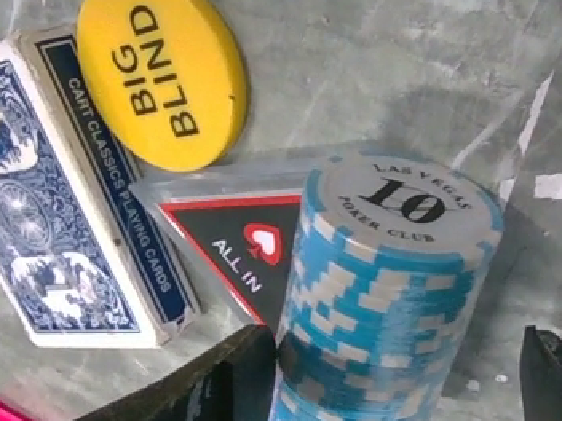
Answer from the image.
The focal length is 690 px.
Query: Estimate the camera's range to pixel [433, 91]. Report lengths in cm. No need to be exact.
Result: 14
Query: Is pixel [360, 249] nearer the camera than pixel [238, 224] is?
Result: yep
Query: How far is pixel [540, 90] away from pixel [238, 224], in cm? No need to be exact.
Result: 8
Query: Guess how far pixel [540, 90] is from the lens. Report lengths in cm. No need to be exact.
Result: 13
